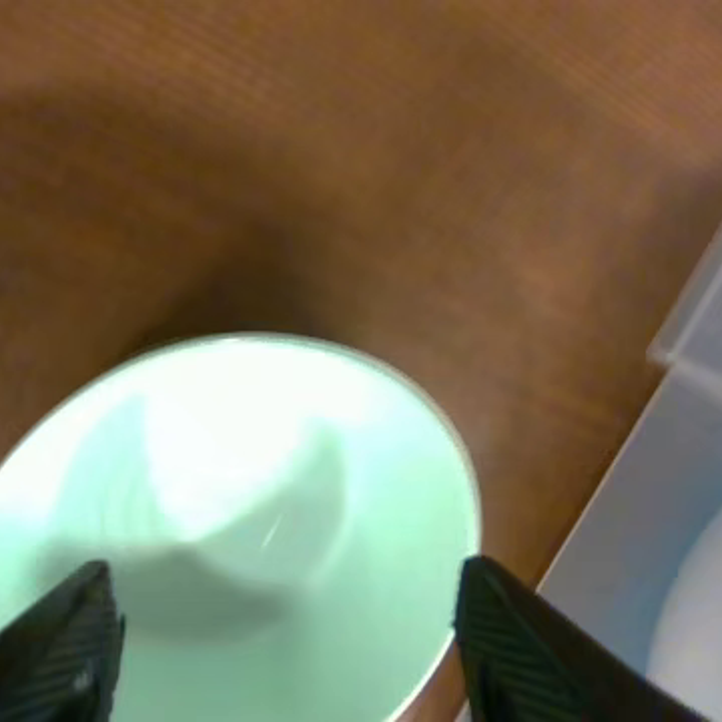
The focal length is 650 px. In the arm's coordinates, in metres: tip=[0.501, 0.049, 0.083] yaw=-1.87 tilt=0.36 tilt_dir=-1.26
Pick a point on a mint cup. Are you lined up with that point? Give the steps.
Mint cup: pixel (249, 468)
Where the gripper would land: (197, 411)
Offset right in the picture ≈ 0.015 m
Offset up in the picture ≈ -0.018 m
Picture right, in the arm's axes = (cos(yaw), sin(yaw)) = (cos(-1.87), sin(-1.87)) = (-0.295, -0.956)
Picture up, in the arm's axes = (-sin(yaw), cos(yaw)) = (0.956, -0.295)
Move = offset right × picture right + offset up × picture up = 0.015 × (-0.295, -0.956) + (-0.018) × (0.956, -0.295) = (-0.022, -0.009) m
Target = tip + move = (0.501, 0.049) + (-0.022, -0.009) = (0.479, 0.040) m
Distance to move = √((-0.022)² + (-0.009)²) = 0.024 m
Lined up (within 0.02 m)? 0.024 ≥ 0.02, so no
